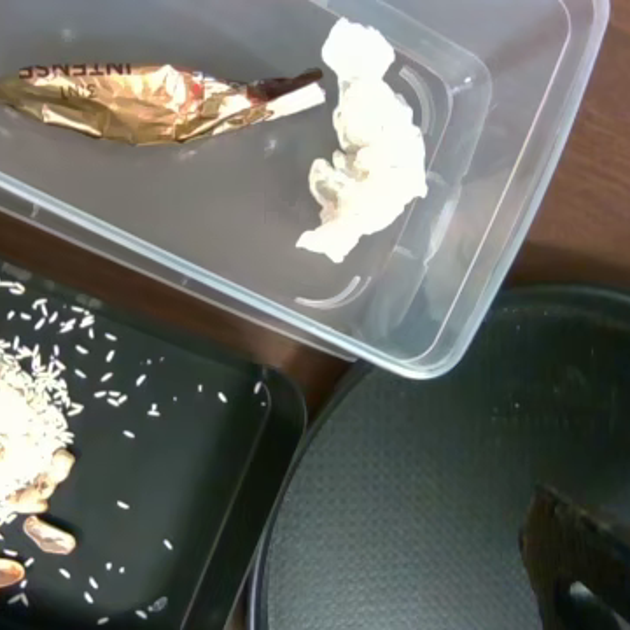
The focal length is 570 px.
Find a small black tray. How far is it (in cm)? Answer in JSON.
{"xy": [198, 473], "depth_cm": 31.1}
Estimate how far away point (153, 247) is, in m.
0.293
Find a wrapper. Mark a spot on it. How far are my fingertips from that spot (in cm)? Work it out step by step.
Where the fingertips would meet: at (245, 517), depth ≈ 9.5 cm
Wrapper: at (135, 104), depth ≈ 27.8 cm
Ahead = object depth − fingertip depth = 27.8 − 9.5 = 18.3 cm
Right of the fingertips ≈ -5.6 cm
Down from the fingertips ≈ -13.8 cm
Total distance = √(ahead² + right² + down²) = √(18.3² + (-5.6)² + (-13.8)²) = 23.6 cm
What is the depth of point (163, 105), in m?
0.279
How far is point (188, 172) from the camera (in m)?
0.308
